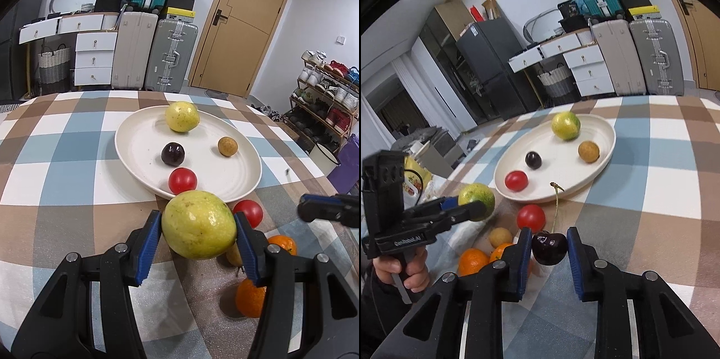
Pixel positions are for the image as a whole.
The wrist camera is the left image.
Estimate the dark cherry at pixel (173, 154)'s real width, not how big it looks in the image. Give it in m.
Answer:
0.027 m.
How much jaw opening does the tan longan at pixel (227, 146) require (m)?
Answer:
0.031 m.
Determine the distance from the large yellow-green fruit at pixel (198, 224) to the white plate at pixel (135, 161). Give it in m.
Answer:
0.131 m.
Any idea how far the red tomato at pixel (183, 179) is from the tan longan at pixel (227, 146) (m)?
Answer:
0.106 m.
I'd like the distance from the camera to the shoe rack at pixel (331, 89). Give it in m.
Answer:
0.976 m.
